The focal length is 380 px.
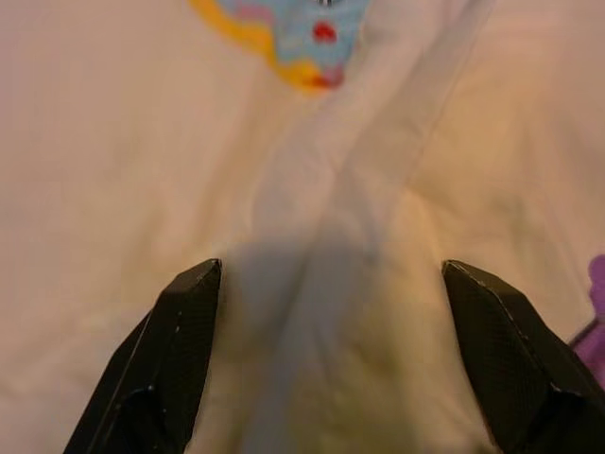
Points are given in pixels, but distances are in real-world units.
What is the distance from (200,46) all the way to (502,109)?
117mm

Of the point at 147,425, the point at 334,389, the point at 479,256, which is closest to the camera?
the point at 147,425

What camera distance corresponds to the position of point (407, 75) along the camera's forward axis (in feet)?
0.399

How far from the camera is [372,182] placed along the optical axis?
0.107m

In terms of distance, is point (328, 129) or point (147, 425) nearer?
point (147, 425)

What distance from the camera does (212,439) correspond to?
90mm

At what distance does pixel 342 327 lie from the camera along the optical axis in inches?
3.72

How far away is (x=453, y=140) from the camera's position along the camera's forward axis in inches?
4.46

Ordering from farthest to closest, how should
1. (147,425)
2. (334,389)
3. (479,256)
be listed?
(479,256) > (334,389) > (147,425)

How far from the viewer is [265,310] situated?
0.333 feet

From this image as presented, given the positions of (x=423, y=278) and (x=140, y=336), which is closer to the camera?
(x=140, y=336)

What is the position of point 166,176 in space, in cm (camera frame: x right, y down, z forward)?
(-4.6, -1.7, 13.4)

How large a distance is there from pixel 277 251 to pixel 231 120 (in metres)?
0.070

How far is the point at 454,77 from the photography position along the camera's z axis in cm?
11.6

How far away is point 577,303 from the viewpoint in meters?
0.109

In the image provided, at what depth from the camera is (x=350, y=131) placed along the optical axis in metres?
0.116

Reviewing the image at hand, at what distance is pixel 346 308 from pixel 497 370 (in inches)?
1.38

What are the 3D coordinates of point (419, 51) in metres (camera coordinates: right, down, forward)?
(0.039, -0.057, 0.126)

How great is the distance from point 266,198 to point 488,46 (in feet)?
0.282

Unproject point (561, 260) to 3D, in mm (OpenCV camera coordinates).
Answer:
(75, 10, 111)

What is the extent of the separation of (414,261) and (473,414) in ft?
0.123

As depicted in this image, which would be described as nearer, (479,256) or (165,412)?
(165,412)

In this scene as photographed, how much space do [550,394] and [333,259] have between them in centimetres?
5.3
